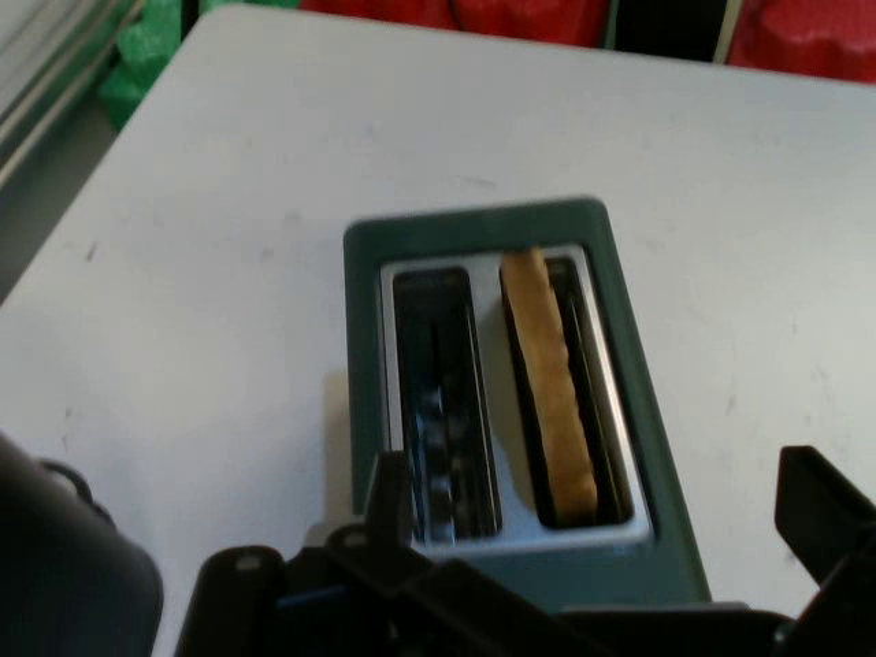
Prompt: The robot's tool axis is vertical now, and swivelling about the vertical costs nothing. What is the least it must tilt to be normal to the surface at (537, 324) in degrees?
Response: 17 degrees

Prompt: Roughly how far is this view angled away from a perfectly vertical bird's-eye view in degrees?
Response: 34 degrees

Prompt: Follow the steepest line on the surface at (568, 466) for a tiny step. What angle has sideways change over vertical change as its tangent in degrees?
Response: 14 degrees

